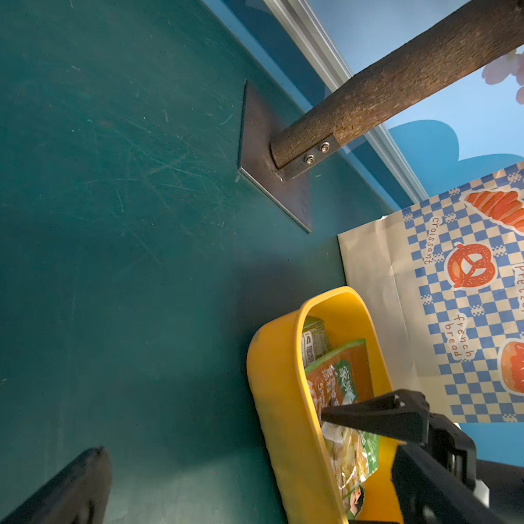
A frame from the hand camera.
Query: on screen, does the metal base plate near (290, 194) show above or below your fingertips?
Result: above
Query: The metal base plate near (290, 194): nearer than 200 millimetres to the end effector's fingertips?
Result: no
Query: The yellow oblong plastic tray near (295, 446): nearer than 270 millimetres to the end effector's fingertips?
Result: yes
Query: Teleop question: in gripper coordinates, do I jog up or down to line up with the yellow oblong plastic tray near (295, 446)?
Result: down
